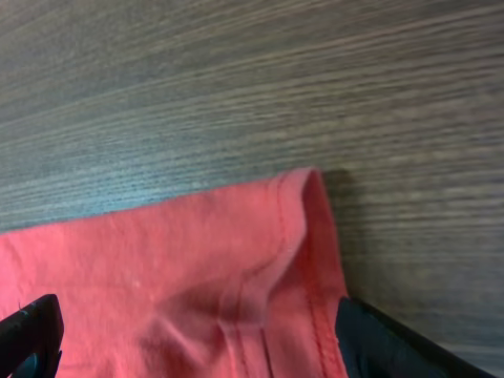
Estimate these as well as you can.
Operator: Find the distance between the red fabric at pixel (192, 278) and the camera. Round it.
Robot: Relative to the camera, the red fabric at pixel (192, 278) sits at a depth of 5 inches.
